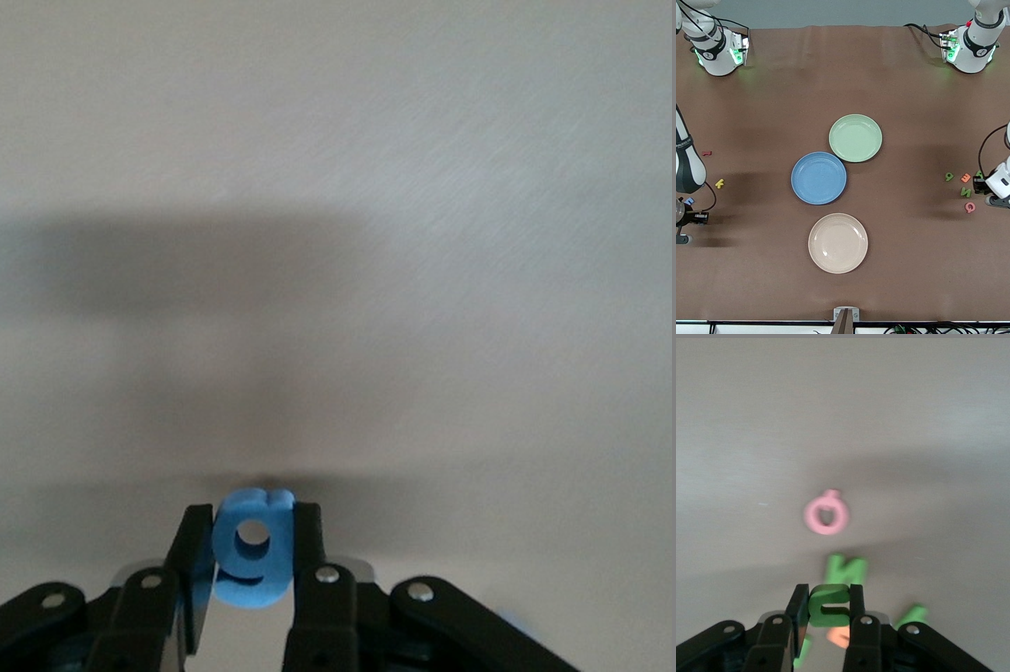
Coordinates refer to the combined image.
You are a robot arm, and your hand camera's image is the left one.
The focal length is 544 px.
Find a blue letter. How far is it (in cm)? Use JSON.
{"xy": [251, 557], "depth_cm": 15.1}
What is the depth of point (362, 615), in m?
0.109
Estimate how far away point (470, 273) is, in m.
0.156
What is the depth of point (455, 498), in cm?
16.8
